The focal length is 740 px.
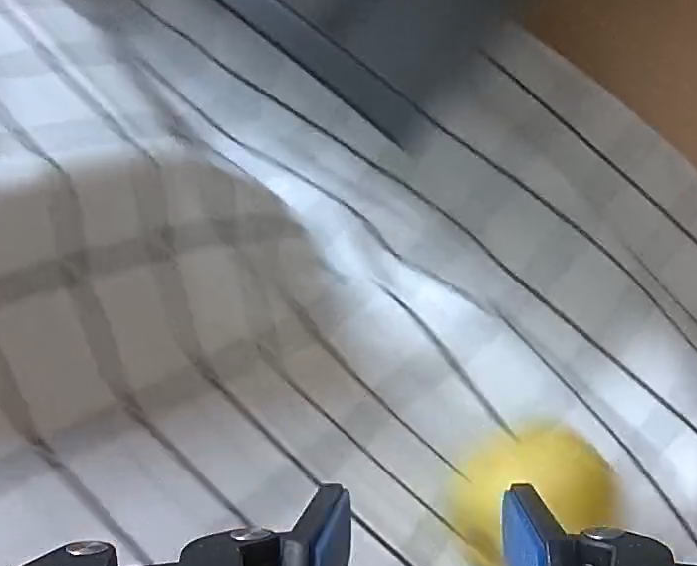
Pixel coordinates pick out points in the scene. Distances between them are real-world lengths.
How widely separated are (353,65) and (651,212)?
20.1 cm

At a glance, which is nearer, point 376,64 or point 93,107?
point 93,107

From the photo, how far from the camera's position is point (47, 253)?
0.21 meters

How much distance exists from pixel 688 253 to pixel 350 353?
207 mm

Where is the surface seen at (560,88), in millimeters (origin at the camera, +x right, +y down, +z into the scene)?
(117, -111, 398)

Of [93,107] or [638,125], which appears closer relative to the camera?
[93,107]

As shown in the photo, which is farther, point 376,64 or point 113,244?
point 376,64

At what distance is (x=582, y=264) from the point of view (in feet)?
1.17

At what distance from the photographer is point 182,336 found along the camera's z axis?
9.80 inches

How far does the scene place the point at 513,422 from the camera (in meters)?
0.32

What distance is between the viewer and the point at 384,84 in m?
0.29

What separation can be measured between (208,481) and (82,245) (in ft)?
0.27

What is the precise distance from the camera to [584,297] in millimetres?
356

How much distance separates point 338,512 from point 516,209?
0.27 m

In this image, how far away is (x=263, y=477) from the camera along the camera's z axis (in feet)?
0.75

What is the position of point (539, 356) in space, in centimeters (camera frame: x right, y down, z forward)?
(8.8, 3.4, 33.8)

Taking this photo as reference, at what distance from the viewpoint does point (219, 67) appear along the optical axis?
1.343 ft

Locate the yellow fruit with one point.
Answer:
(536, 476)
